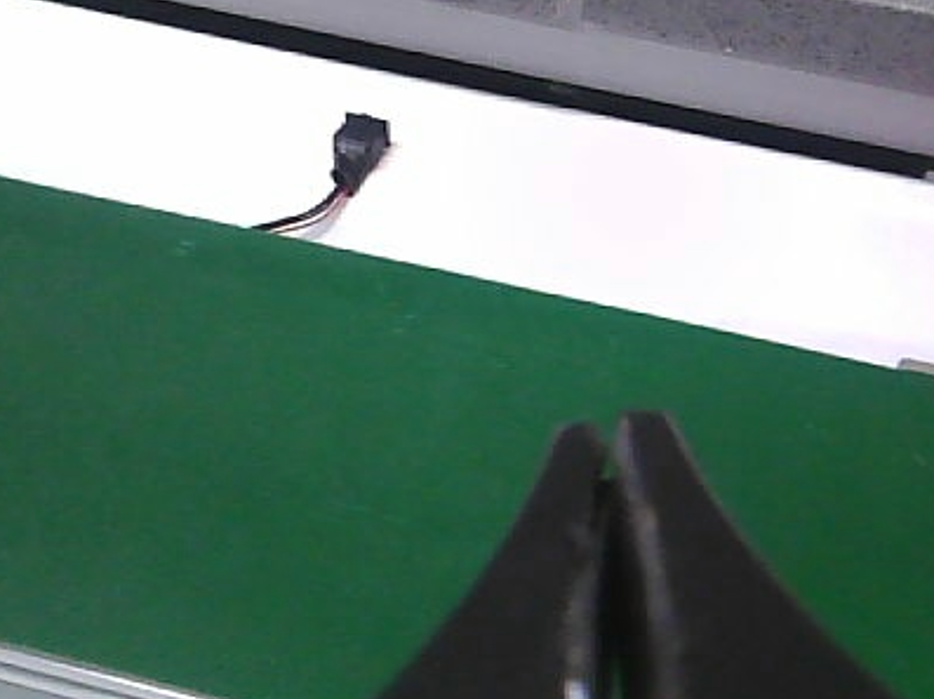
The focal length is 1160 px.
<question>Is the small black connector located at (361, 140) leftward or rightward of the gripper?</question>
<answer>left</answer>
<question>How far must the jaws travel forward to reach the level of the green conveyor belt located at (177, 450), in millimeters? Roughly is fine.</question>
<answer>184 millimetres</answer>
<question>Is the gripper going to be short of the small black connector located at (361, 140) even after moving 900 millimetres in the direction it points? Write 1 for yes and 0 for no.</question>
<answer>0</answer>
<question>How far do I shift left or right to line up with the green conveyor belt located at (177, 450), in millimeters? Roughly is fine.</question>
<answer>125 millimetres to the left</answer>
